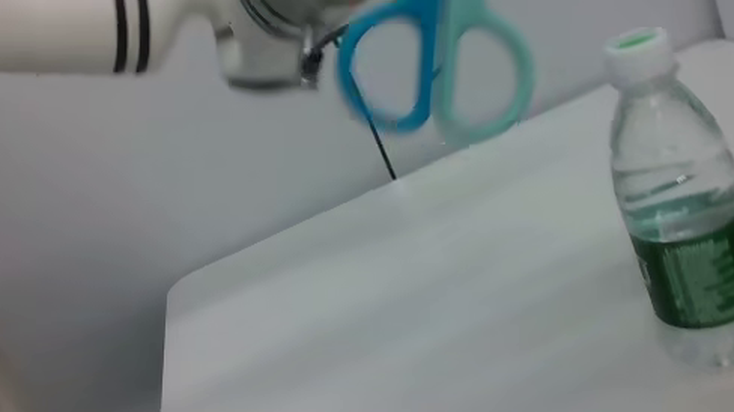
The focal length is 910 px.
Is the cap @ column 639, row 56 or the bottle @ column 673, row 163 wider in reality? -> The bottle.
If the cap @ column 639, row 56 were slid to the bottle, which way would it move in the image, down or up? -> Down.
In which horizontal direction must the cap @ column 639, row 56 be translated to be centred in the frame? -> Left.
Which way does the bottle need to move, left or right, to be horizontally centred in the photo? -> Left.
